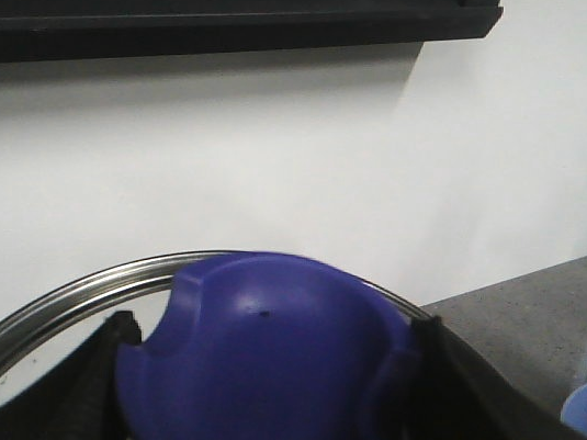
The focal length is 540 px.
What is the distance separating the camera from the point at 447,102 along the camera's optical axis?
0.499 m

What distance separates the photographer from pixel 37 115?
34.2cm

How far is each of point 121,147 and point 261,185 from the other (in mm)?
120

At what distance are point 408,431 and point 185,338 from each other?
47 mm

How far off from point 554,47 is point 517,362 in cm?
30.8

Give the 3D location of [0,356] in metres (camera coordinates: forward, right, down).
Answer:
(0.155, -0.084, 0.039)

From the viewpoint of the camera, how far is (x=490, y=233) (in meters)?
0.618

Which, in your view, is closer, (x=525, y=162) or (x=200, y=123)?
(x=200, y=123)

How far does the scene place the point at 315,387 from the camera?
10.8cm

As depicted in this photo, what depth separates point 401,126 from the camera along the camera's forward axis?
0.487 meters

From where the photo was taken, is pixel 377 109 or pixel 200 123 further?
pixel 377 109

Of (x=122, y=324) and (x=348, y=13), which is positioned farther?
(x=348, y=13)

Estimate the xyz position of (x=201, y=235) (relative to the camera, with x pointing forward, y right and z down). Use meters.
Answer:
(0.438, -0.075, 0.012)

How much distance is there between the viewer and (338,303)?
0.118m

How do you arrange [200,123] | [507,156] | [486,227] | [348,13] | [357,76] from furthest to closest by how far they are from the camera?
[486,227] > [507,156] > [357,76] > [200,123] > [348,13]

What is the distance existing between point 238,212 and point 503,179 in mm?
303

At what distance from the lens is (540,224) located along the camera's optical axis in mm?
654

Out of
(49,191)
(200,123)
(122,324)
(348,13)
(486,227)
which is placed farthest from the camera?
(486,227)

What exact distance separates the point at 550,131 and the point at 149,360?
580 millimetres

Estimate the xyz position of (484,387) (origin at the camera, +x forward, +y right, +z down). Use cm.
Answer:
(8.6, 2.9, 2.6)

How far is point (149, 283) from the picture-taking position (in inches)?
7.13

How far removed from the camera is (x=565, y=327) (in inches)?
23.49

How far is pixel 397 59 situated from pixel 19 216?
0.317 m
